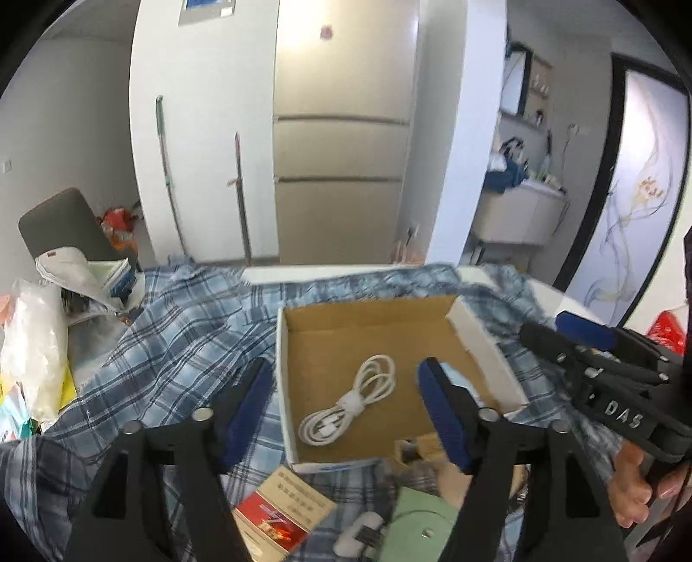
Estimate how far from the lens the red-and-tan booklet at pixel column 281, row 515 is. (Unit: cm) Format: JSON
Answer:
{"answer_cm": 14.5}
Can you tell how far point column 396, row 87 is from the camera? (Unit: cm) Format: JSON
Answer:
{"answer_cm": 77.2}
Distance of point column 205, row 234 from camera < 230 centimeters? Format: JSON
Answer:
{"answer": true}
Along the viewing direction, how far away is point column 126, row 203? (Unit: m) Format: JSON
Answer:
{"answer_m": 2.230}
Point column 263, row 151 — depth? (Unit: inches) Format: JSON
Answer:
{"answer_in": 50.1}
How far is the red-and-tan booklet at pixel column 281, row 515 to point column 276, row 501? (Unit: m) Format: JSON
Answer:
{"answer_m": 0.012}
